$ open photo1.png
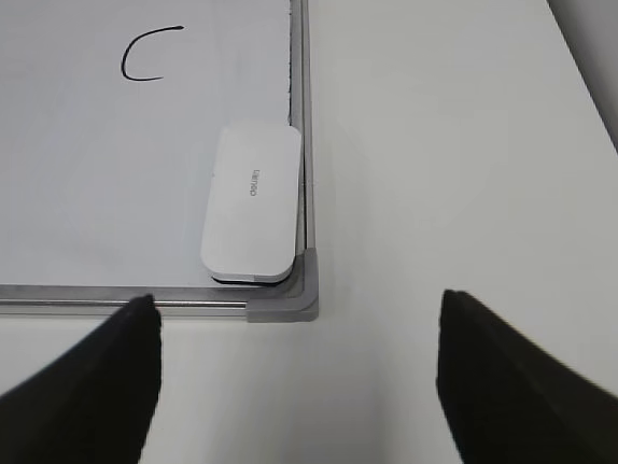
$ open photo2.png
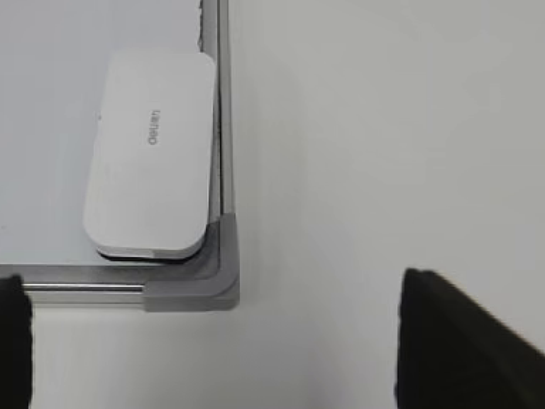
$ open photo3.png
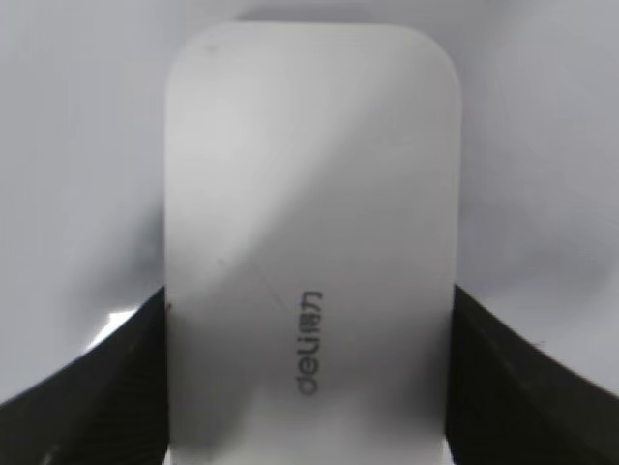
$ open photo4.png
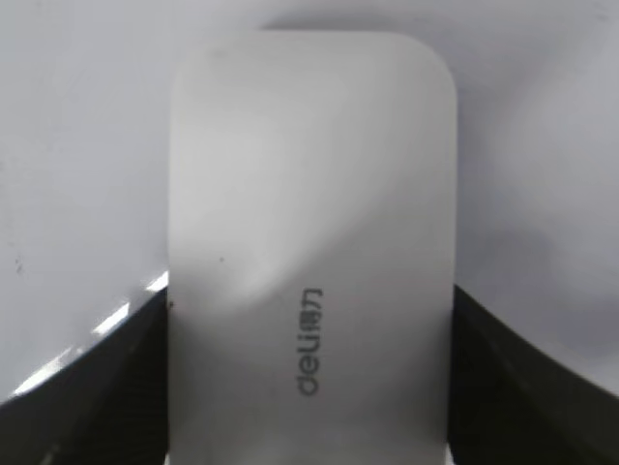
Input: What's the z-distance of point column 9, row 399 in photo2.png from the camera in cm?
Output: 10.5
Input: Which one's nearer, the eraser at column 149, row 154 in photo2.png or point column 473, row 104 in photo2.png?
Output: eraser at column 149, row 154 in photo2.png
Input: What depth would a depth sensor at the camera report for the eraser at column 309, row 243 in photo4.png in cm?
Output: 10.3
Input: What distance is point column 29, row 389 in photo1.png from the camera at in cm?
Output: 8.1
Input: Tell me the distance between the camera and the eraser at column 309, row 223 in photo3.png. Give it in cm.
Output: 10.3
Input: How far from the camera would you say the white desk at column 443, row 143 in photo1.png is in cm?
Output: 43.9
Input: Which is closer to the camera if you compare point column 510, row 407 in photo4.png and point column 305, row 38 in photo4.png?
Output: point column 510, row 407 in photo4.png
